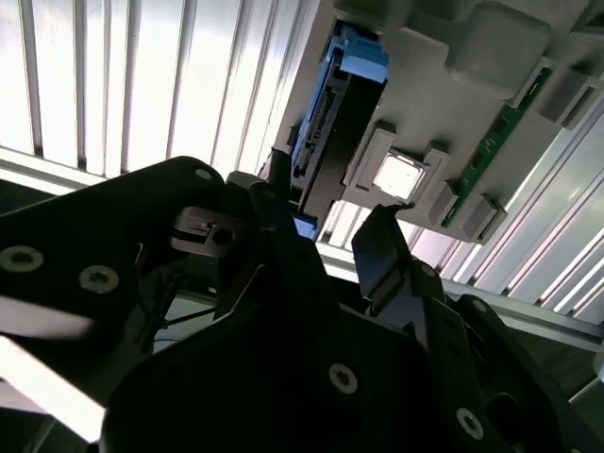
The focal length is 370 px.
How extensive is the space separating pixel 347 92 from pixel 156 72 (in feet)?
0.690

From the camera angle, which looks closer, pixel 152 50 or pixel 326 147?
pixel 326 147

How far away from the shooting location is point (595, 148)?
294 mm

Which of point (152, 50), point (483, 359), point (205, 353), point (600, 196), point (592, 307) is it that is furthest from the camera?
point (592, 307)

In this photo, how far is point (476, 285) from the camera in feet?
1.248

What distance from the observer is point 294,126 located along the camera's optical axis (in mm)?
301

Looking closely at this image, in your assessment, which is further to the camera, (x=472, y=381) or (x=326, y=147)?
(x=326, y=147)

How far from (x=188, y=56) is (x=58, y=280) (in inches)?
10.43

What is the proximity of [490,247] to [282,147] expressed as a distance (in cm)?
21.8

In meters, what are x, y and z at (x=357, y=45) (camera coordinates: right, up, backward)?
(0.020, 0.064, -0.133)

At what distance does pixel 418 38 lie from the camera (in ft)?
0.848

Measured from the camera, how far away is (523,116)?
25.6cm

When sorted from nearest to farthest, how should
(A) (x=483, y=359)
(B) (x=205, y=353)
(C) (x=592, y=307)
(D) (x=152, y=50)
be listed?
(B) (x=205, y=353), (A) (x=483, y=359), (D) (x=152, y=50), (C) (x=592, y=307)

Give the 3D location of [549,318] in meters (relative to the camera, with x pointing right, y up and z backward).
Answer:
(0.271, -0.102, -0.402)

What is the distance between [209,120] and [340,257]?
0.179 metres

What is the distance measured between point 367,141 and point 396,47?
7.0 centimetres

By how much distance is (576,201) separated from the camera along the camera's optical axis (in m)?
0.321

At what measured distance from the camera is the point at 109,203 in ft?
0.271

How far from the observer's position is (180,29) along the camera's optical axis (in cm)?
27.2

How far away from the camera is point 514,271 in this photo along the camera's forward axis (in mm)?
367

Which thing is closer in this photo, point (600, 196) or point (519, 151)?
point (519, 151)

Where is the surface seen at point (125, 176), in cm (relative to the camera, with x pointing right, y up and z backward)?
(-4.4, 1.2, -9.3)

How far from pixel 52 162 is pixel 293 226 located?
13.19 inches
